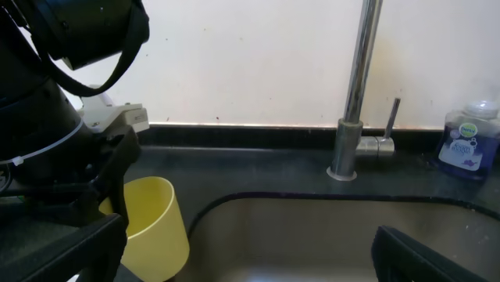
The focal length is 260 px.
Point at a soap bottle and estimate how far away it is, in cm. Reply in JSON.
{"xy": [466, 152], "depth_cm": 41.6}
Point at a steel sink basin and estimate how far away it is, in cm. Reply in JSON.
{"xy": [269, 240], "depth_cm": 36.1}
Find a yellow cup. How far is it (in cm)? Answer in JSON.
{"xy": [157, 249], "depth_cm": 22.2}
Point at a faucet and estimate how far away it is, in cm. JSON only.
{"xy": [353, 145], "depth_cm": 39.6}
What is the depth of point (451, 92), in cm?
47.8
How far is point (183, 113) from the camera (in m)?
0.507
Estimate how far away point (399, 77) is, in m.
0.469
